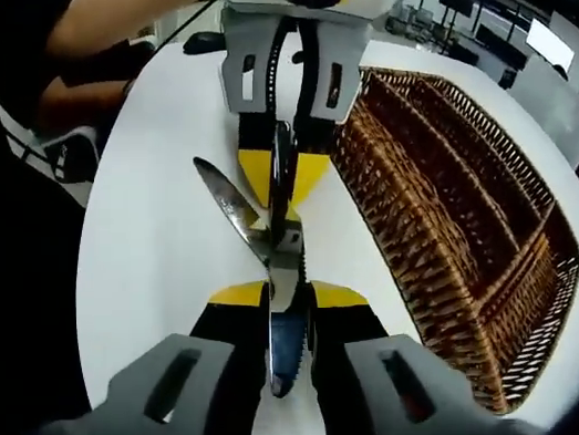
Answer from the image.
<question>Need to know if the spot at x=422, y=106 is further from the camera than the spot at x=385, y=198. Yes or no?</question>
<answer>yes</answer>
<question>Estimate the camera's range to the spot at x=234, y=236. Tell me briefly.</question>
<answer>Looks like 15.7 centimetres.</answer>
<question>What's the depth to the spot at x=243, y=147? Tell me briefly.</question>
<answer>Around 13.6 centimetres.</answer>
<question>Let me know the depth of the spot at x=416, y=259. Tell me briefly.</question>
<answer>I'd say 12.6 centimetres.</answer>
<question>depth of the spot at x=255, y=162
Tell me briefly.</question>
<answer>Roughly 14.1 centimetres.</answer>
